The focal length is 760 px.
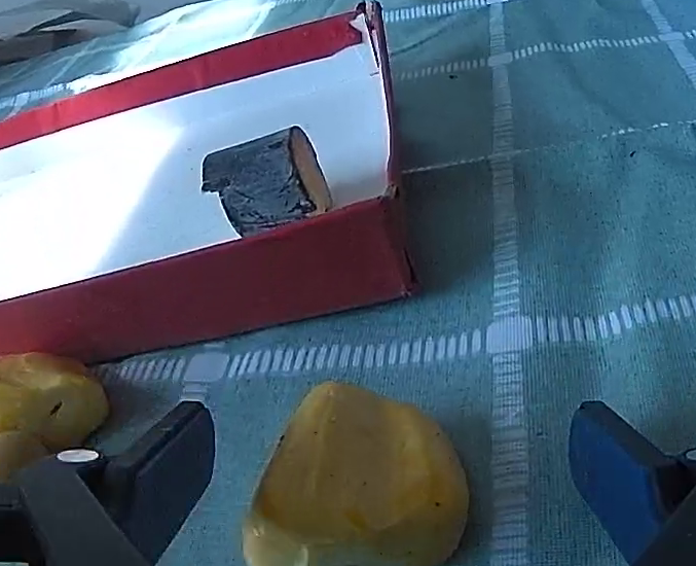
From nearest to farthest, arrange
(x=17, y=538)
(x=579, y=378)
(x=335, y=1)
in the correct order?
1. (x=17, y=538)
2. (x=579, y=378)
3. (x=335, y=1)

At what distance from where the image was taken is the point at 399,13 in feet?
1.53

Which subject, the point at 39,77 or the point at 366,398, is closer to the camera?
the point at 366,398

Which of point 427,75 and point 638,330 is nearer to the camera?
point 638,330

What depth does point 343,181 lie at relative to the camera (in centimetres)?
29.6

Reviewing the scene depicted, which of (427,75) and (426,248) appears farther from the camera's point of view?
(427,75)

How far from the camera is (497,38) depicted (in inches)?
15.48

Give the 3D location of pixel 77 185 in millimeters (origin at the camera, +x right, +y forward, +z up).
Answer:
(-134, 363, 46)

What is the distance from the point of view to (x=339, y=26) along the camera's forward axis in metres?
0.36

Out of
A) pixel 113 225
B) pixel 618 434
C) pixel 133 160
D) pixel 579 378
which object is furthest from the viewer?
pixel 133 160

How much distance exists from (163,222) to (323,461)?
180 mm

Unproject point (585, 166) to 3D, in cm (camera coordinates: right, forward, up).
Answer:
(8.5, 26.5, 4.1)

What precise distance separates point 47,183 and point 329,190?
0.561 feet

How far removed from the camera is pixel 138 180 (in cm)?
34.9

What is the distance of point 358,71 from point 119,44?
0.33 meters

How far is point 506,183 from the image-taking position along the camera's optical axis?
0.27 meters

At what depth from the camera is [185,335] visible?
232mm

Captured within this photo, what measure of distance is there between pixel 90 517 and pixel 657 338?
5.95 inches

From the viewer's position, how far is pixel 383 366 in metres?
0.21

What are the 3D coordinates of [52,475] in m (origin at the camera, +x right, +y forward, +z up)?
(-0.038, 0.093, -0.025)

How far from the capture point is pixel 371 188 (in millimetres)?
284

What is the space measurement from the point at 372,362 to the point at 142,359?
0.08m

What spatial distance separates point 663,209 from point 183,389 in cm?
15.8
